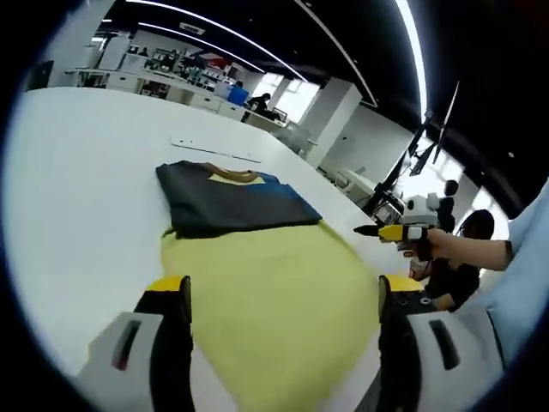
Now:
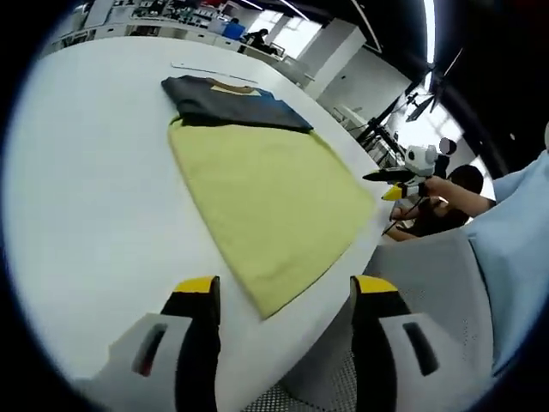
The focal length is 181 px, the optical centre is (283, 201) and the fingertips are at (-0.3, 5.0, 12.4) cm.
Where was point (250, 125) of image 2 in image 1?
[254, 229]
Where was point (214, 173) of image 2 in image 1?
[215, 308]
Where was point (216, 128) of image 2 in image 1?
[216, 239]
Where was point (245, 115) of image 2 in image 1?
[248, 217]
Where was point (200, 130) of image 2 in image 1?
[197, 245]
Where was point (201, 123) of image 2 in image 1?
[198, 235]
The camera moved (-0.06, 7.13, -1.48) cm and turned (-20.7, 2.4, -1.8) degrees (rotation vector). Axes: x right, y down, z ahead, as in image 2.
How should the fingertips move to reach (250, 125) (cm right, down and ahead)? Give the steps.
In image 1: (254, 229)
Lens distortion: too large to triangulate
Depth ≈ 28.6 cm
Right of the camera ≈ -5.5 cm
Down from the camera ≈ -12.9 cm
Offset = (right, down, depth) - fingertips = (-5.5, -12.9, 28.6) - (-0.3, 5.0, 12.4) = (-5.2, -17.9, 16.2) cm
Is that point where the fingertips would close? no
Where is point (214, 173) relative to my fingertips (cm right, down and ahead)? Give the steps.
In image 1: (215, 308)
Lens distortion: too large to triangulate
Depth ≈ 17.9 cm
Right of the camera ≈ -7.3 cm
Down from the camera ≈ -2.9 cm
Offset = (right, down, depth) - fingertips = (-7.3, -2.9, 17.9) - (-0.3, 5.0, 12.4) = (-7.0, -7.9, 5.5) cm
Is that point where the fingertips would close? no
